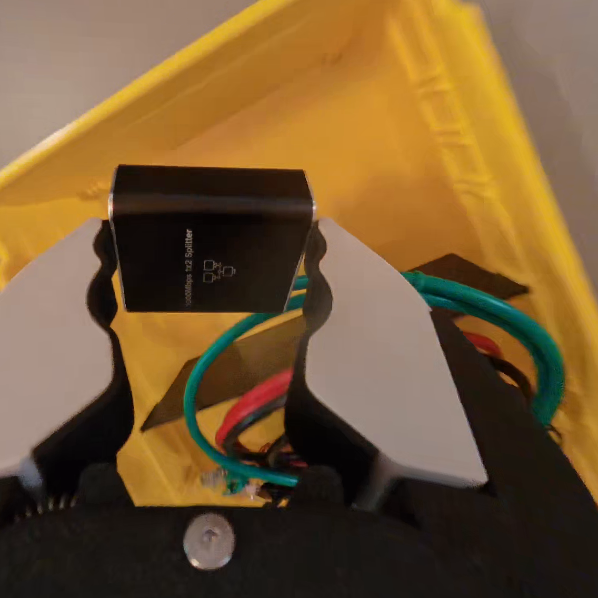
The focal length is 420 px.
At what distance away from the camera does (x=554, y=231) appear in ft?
0.54

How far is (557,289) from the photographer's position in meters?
0.18

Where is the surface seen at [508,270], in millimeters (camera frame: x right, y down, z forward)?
(87, -16, 209)

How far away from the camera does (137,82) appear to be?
0.14 m

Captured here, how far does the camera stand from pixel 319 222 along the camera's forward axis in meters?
0.12

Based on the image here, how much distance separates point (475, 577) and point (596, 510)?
0.02 metres

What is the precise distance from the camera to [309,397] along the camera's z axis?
0.07 m

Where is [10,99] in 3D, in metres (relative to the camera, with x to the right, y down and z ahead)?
(-0.189, -0.131, 0.231)

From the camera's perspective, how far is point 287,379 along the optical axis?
20.0 centimetres

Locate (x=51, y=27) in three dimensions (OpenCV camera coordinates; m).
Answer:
(-0.153, -0.168, 0.218)

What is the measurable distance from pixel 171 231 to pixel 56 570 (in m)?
0.09

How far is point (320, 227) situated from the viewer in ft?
0.40

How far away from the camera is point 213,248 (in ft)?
0.41

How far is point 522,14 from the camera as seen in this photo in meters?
0.23
